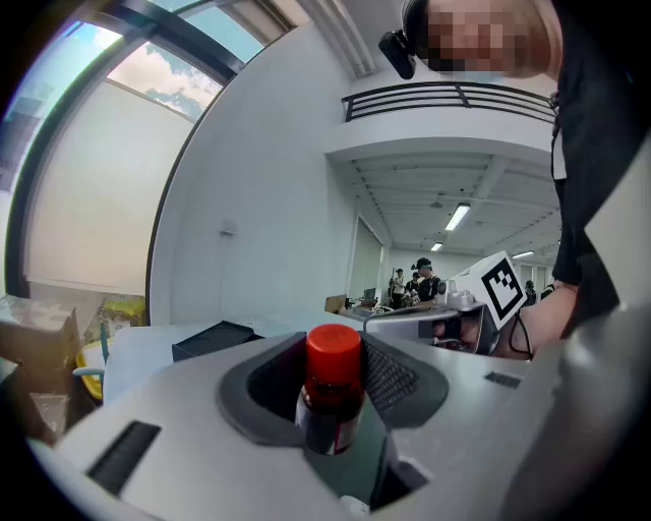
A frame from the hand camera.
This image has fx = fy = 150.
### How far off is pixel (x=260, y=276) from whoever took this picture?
I'd estimate 104 cm.

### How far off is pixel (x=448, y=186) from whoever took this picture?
I'd estimate 180 cm.

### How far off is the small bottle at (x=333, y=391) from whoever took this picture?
I'd estimate 9 cm.

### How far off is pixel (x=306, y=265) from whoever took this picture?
I'd estimate 148 cm.

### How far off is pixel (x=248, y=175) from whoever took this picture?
I'd estimate 86 cm.

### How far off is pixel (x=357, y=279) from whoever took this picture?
I'd estimate 317 cm.

